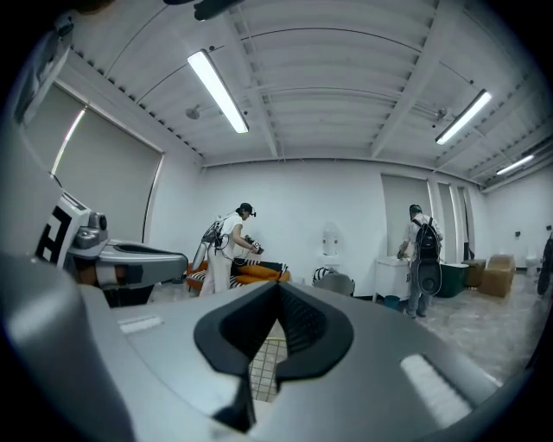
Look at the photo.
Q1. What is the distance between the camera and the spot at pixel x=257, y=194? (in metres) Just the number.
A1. 2.46

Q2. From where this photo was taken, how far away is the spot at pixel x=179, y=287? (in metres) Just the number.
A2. 1.88

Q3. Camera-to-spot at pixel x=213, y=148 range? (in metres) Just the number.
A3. 2.40

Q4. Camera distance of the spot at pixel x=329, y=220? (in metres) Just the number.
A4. 2.15

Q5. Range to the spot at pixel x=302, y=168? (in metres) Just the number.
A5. 2.38

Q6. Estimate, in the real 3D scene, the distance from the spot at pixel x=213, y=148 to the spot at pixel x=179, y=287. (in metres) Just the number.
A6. 2.83

